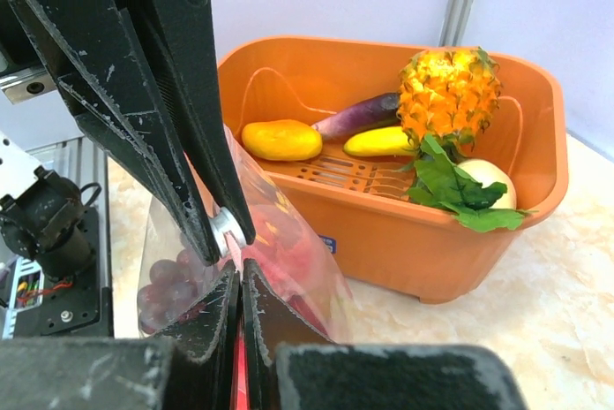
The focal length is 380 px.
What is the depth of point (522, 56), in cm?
65.2
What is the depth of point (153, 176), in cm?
12.1
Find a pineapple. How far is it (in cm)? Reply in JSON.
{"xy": [448, 87], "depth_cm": 37.1}
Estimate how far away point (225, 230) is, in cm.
12.4
